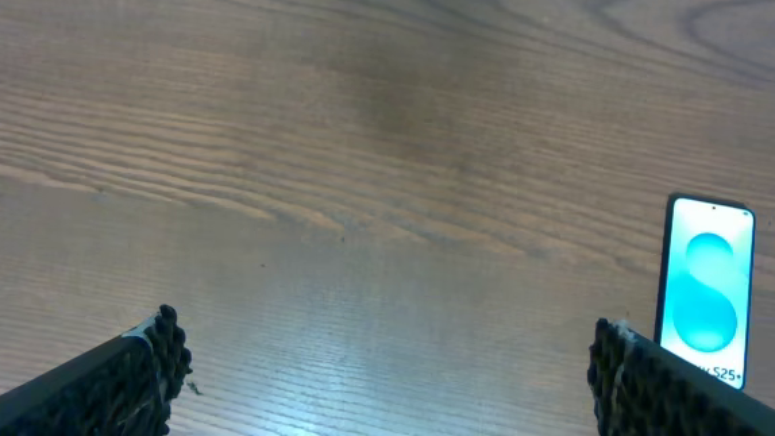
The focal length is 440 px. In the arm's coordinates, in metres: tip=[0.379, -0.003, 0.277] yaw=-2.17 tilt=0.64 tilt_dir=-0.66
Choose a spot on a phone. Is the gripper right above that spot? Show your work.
Phone: at (706, 266)
Where the gripper would land: (373, 291)
Offset right in the image ≈ 0.288 m
Offset up in the image ≈ 0.023 m
Image right, in the arm's axes = (cos(yaw), sin(yaw)) = (cos(-2.17), sin(-2.17)) = (-0.564, -0.826)
Image up, in the arm's axes = (-sin(yaw), cos(yaw)) = (0.826, -0.564)
Move = offset right * image right + offset up * image up = 0.288 * (-0.564, -0.826) + 0.023 * (0.826, -0.564) = (-0.143, -0.251) m
Target = tip + move = (0.379, -0.003) + (-0.143, -0.251) = (0.236, -0.254) m
Length of the move = sqrt((-0.143)^2 + (-0.251)^2) = 0.289 m
Lined up (within 0.02 m)? 0.289 >= 0.02, so no
